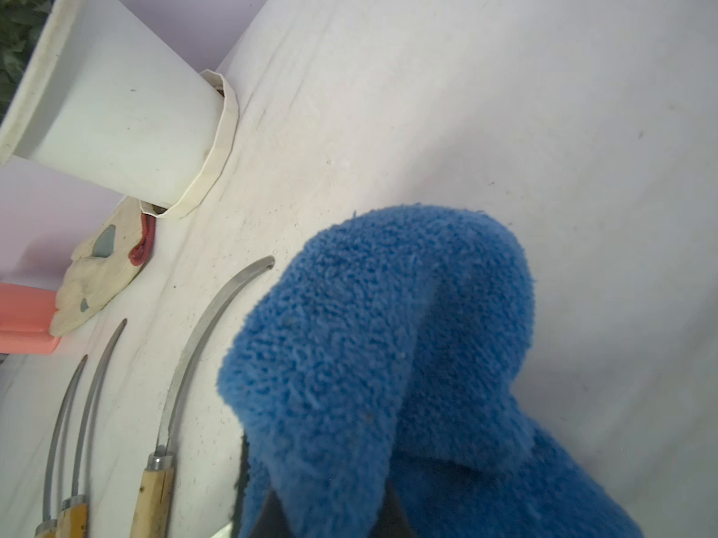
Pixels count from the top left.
(1) If you measured straight from point 55,463 to point 562,292 with a ruler, what would you get? Tell me briefly.
Solution: Just about 519 millimetres.
(2) distance point 204,118 and point 581,116
Answer in a sentence.
Solution: I get 277 millimetres.
(3) In this picture, how far from the camera is point 55,463? Tell me briefly.
Solution: Looks like 320 millimetres.
(4) What's the distance from my viewpoint to point 343,215? Answer in a sentence.
Solution: Point 343,215 sits about 194 millimetres away.
(5) Checking: how far is point 204,118 from my camera right now? Tell me briefly.
Solution: Roughly 263 millimetres from the viewpoint.
(6) Find how much deeper point 562,292 is than point 391,514 in this image. Tell me briefly.
Solution: 67 millimetres more distance.
(7) Relative to the camera, is point 581,116 nearer than point 175,245? Write 1 for yes and 0 for no.
Solution: 1
